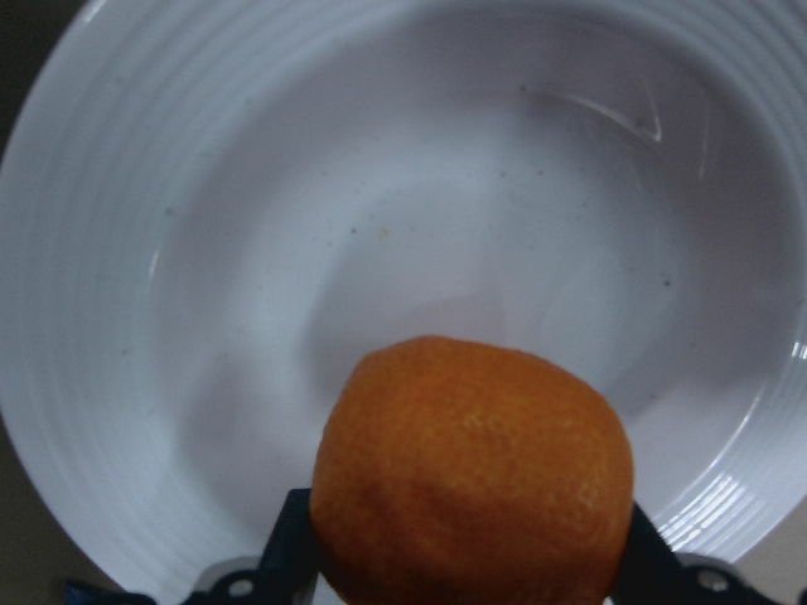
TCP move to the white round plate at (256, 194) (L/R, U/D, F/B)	4.7 cm to the left, 8.5 cm up, 1.7 cm back.
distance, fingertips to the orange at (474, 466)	4.3 cm.
